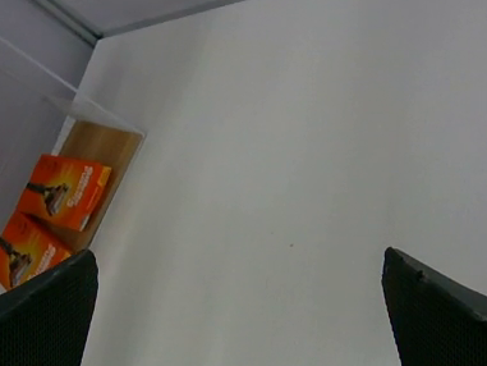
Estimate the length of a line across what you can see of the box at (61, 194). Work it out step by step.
Real size ≈ 10.2 cm
Endpoints: (50, 223), (76, 159)
Apparent size = √((76 - 50)² + (223 - 159)²) = 69 px
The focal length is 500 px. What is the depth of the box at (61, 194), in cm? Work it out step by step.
Depth = focal length · real size / apparent size = 500 · 10.2 / 69 = 73.9 cm
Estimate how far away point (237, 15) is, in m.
0.722
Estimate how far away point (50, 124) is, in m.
0.849
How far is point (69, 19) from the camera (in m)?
0.923
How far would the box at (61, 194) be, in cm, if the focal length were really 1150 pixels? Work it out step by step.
Depth = focal length · real size / apparent size = 1150 · 10.2 / 69 = 170.0 cm
